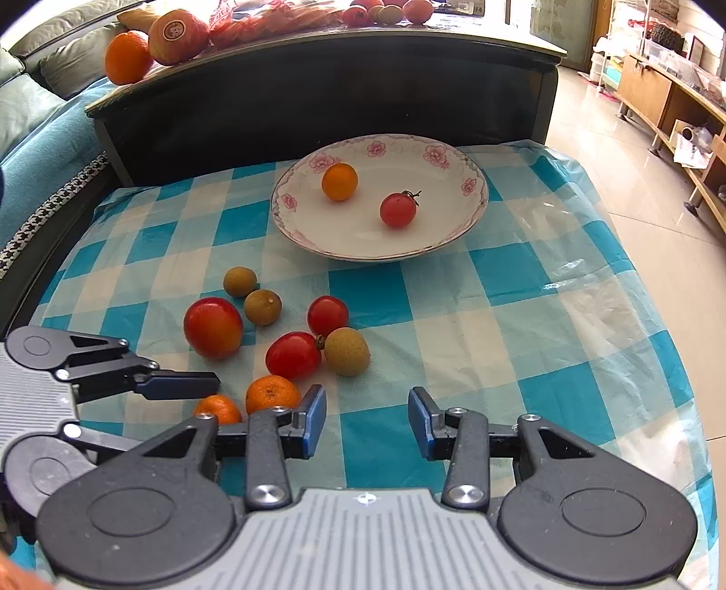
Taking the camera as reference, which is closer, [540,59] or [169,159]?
[540,59]

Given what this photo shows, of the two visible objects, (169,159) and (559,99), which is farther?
(559,99)

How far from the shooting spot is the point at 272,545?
0.043 meters

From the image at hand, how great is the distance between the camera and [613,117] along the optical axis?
1.133 m

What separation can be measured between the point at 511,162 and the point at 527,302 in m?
0.189

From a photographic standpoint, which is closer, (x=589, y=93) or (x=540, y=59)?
(x=540, y=59)

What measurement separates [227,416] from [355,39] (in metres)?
0.346

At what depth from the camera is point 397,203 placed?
0.256 m

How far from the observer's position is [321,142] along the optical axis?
0.353 metres

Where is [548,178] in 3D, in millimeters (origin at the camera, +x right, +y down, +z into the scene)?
(186, -140, 290)

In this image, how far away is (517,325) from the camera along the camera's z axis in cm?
21.4

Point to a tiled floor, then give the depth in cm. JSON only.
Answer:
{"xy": [635, 181], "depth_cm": 79.4}

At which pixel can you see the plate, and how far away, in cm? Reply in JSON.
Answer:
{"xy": [435, 199], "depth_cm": 28.3}

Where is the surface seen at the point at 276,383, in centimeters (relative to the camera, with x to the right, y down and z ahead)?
(-5.1, 3.9, 18.6)

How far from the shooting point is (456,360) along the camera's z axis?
0.681 ft

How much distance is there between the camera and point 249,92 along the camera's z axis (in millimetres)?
302

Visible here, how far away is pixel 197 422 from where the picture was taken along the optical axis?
82mm

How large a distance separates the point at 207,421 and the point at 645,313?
0.897ft

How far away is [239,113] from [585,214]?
1.246ft

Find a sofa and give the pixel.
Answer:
(27,127)
